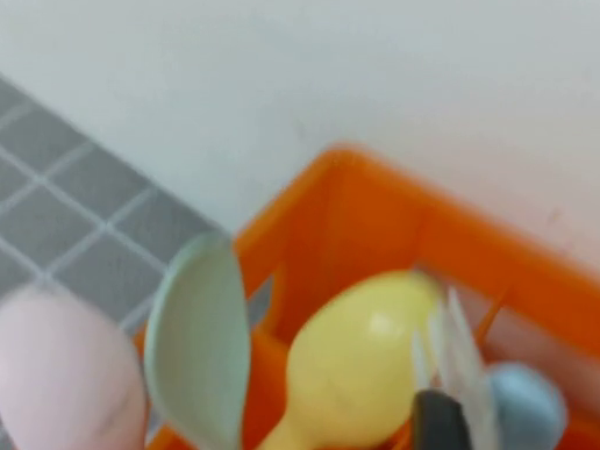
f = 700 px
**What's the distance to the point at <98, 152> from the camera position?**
I'd say 15.5 inches.

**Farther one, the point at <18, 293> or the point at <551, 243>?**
I'd go with the point at <18, 293>.

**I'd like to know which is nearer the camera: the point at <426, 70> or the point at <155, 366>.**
Pretty sure it's the point at <155, 366>.

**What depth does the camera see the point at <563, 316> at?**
It's 9.6 inches away.

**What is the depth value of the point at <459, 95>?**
I'd say 9.6 inches.

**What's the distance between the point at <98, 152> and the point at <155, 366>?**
I get 9.5 inches.

